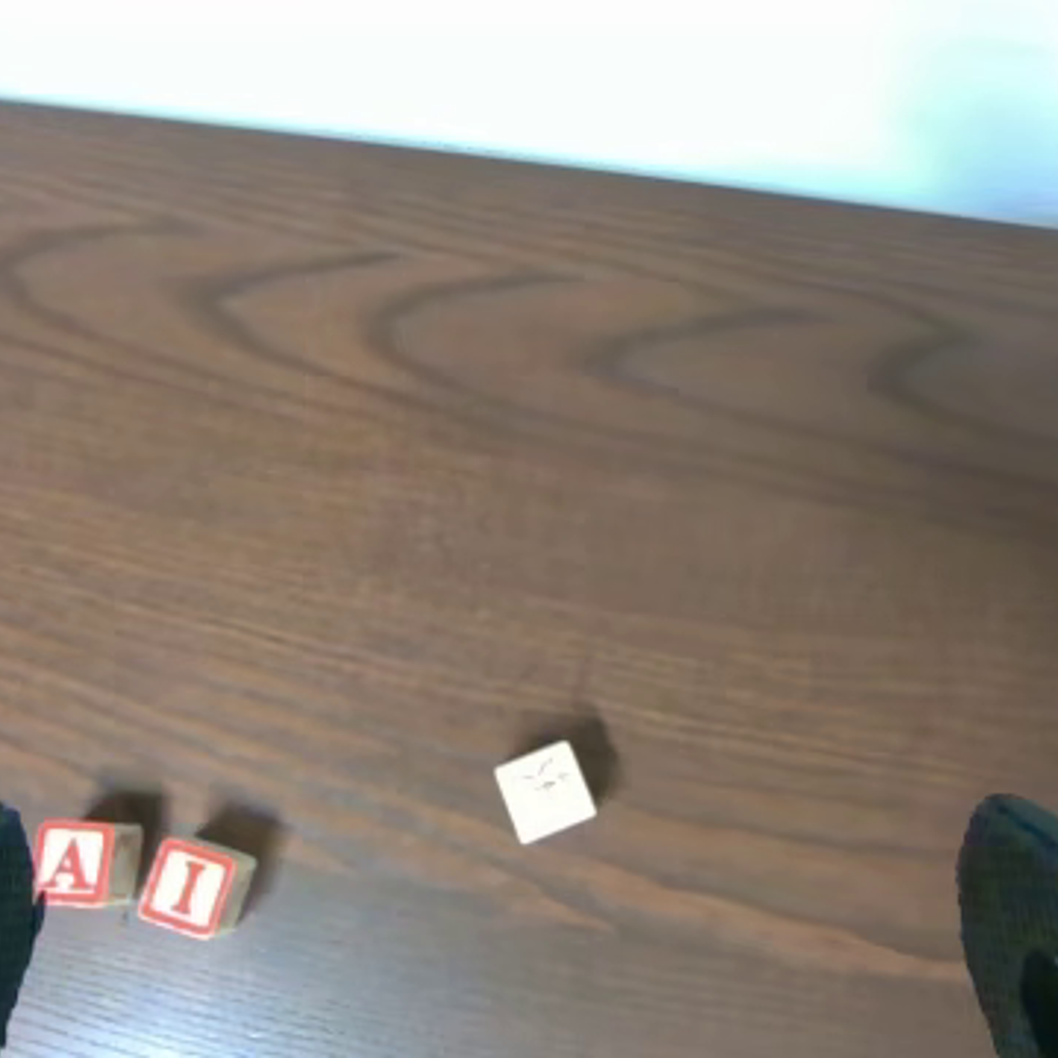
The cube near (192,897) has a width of 1.5 inches.
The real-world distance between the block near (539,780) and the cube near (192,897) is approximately 5.5 inches.
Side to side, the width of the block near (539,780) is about 1.2 inches.
